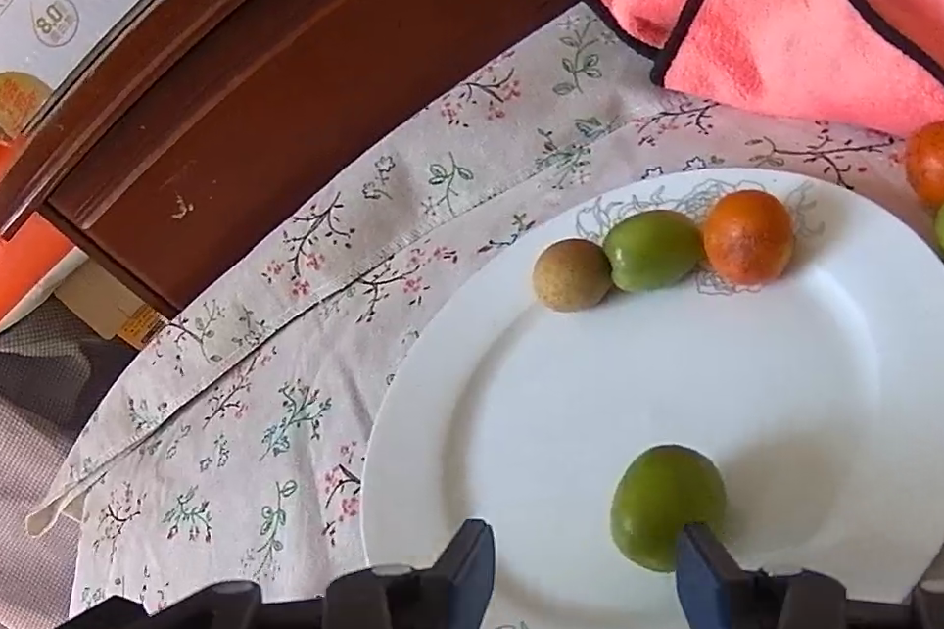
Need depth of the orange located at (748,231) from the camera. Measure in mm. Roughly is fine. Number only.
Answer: 223
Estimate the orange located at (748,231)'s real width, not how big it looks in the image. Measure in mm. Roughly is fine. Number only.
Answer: 29
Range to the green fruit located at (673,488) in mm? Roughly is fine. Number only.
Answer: 179
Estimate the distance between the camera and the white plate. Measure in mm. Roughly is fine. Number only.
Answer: 207
